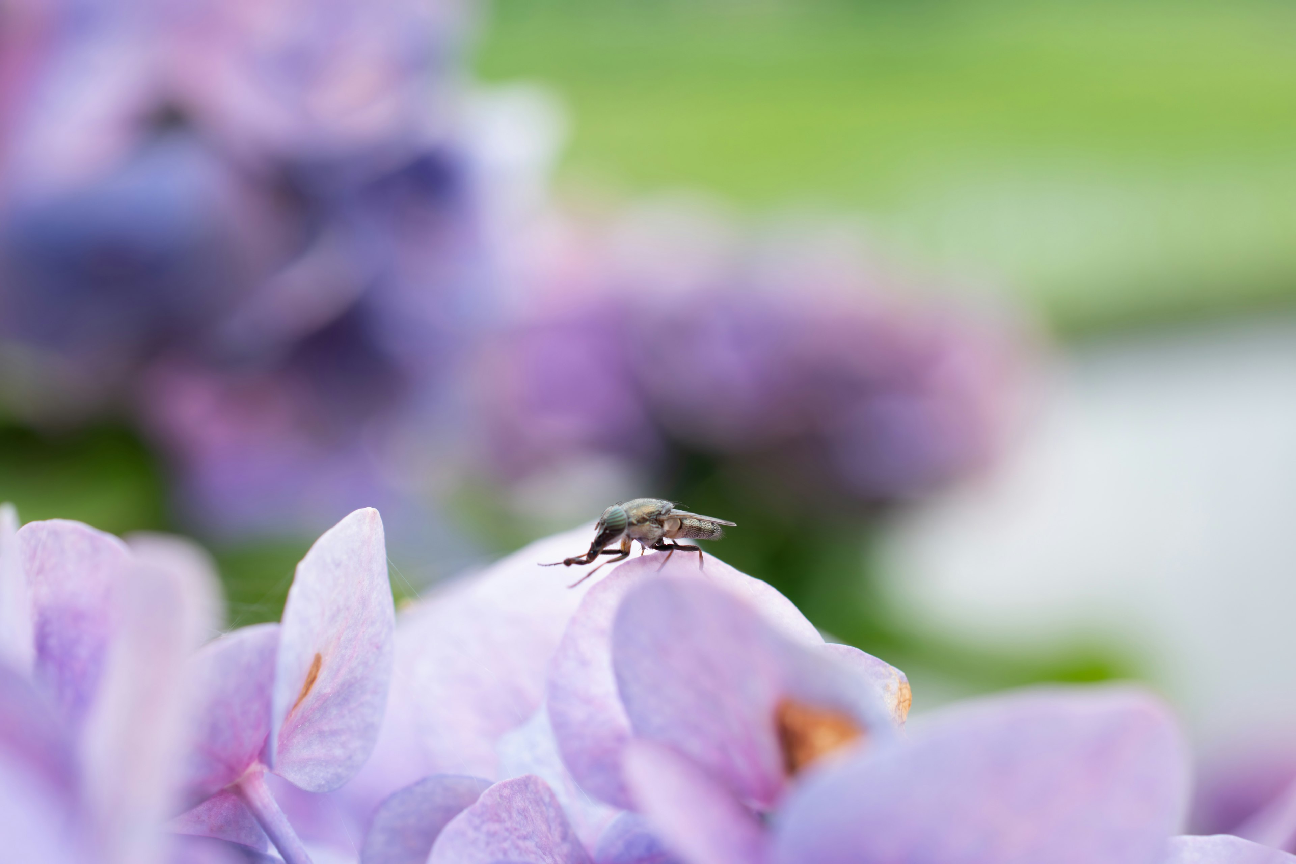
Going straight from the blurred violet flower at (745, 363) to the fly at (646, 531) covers 0.28 m.
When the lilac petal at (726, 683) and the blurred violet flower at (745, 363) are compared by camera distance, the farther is the blurred violet flower.
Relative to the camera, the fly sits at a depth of 0.12 m.
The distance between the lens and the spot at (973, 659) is 0.45 m.
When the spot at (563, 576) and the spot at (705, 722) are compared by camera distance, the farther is the spot at (563, 576).
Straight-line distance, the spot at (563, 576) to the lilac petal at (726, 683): 0.03 m.
